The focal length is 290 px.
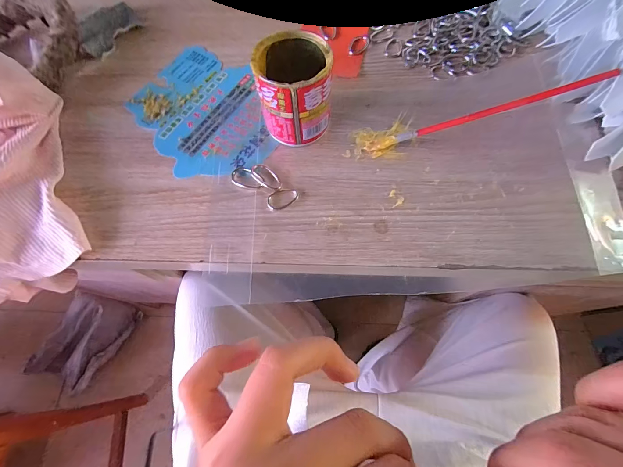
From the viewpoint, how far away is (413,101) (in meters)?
0.300

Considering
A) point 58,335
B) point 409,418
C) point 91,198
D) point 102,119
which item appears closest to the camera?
point 91,198

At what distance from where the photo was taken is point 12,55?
0.372m

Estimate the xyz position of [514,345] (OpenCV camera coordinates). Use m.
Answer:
(0.303, 0.167, 0.439)

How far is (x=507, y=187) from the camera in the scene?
10.17 inches

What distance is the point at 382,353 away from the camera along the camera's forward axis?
2.270 feet

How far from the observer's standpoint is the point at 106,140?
29.8 centimetres

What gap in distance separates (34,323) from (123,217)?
4.347ft

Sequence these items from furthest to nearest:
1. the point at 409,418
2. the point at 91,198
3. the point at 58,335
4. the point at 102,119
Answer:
1. the point at 58,335
2. the point at 409,418
3. the point at 102,119
4. the point at 91,198

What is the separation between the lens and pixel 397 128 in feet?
0.943

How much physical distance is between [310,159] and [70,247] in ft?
0.713

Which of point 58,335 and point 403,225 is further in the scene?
point 58,335

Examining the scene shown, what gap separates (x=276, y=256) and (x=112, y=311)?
925mm

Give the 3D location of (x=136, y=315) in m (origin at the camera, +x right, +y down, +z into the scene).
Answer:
(-0.561, 0.263, 0.942)

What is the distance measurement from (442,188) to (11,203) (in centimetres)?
37.6

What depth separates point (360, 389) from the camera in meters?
0.701

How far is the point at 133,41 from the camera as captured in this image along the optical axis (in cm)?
34.9

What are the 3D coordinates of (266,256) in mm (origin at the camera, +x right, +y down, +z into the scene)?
(-37, 19, 244)

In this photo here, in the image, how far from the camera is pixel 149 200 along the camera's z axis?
266 mm

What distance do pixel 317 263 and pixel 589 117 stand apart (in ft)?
0.923

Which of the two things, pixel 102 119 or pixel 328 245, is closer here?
pixel 328 245

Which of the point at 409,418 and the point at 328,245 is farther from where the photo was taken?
the point at 409,418

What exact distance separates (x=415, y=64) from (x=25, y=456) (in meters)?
0.854
